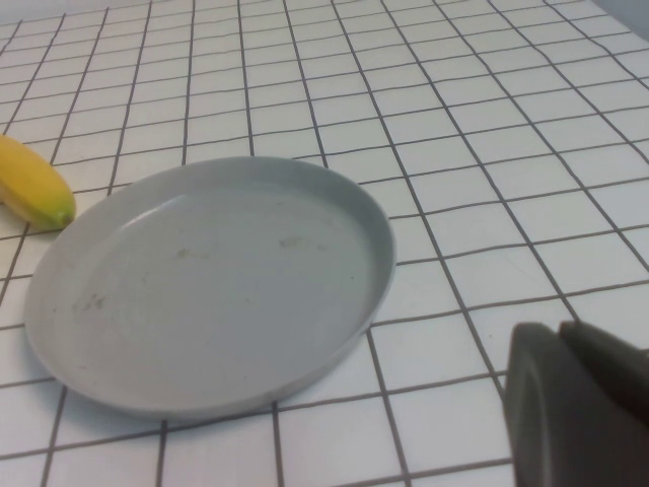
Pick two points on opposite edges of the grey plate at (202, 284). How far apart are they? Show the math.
Actual size: about 18.9 cm
Edge pixels: (26, 326), (395, 252)
Size in pixels = sqrt((395 - 26)^2 + (326 - 252)^2) = 376 px
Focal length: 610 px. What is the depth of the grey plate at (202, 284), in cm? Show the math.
Distance = focal length * actual size / size in pixels = 610 * 18.9 / 376 = 30.7 cm
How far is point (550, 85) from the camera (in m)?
0.48
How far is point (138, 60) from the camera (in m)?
0.59
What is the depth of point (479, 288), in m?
0.32
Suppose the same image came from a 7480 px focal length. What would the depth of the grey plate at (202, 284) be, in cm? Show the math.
Distance = focal length * actual size / size in pixels = 7480 * 18.9 / 376 = 376.0 cm
